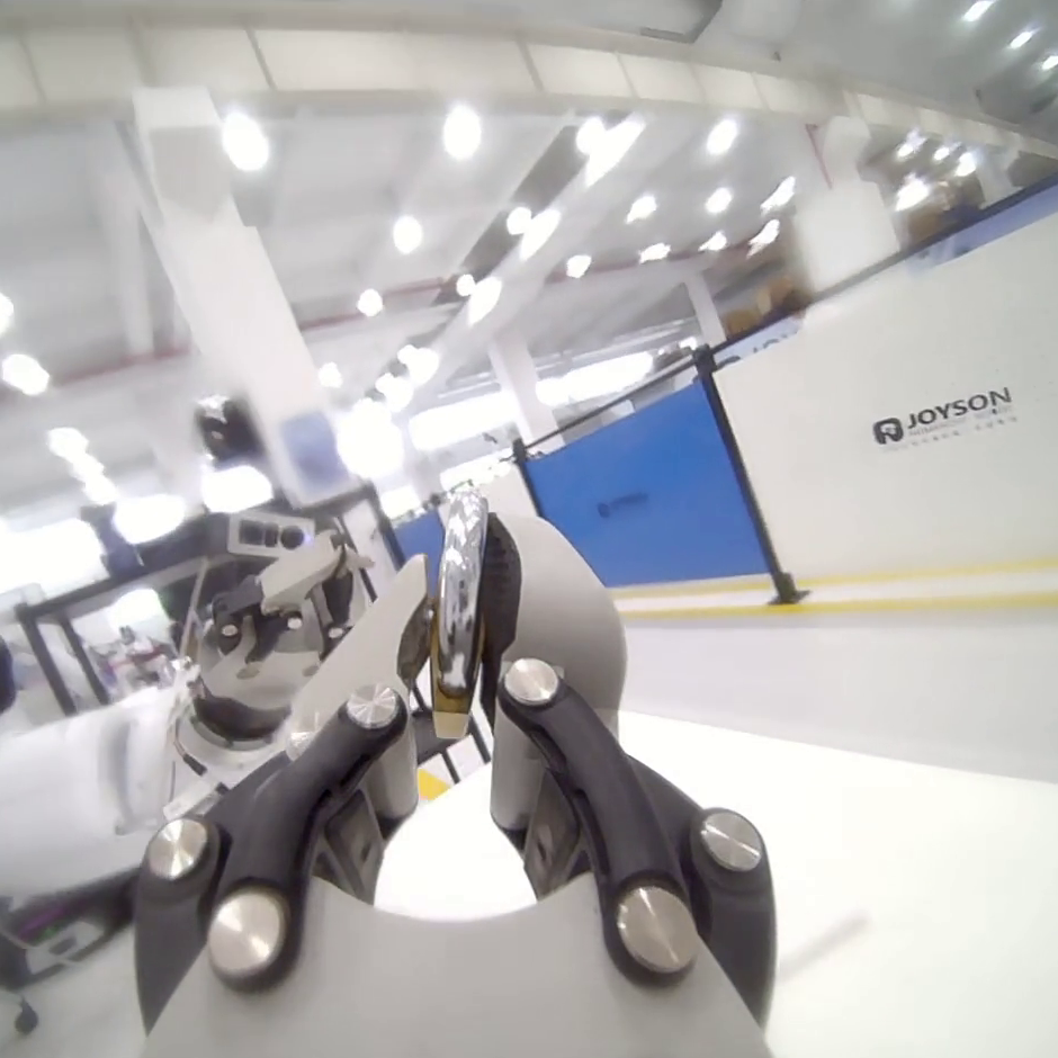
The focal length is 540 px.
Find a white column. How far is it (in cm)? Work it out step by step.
Pixel: (249, 342)
Edges: (184, 311), (276, 276)
Size in the image = √((276 − 184)² + (311 − 276)²) = 98 px
Actual size ≈ 51.3 cm
Distance from the camera = focal length × actual size / size in the image = 540 × 51.3 / 98 = 282.7 cm
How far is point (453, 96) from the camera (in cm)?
321.7
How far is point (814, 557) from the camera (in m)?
2.27
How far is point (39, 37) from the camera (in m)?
2.26
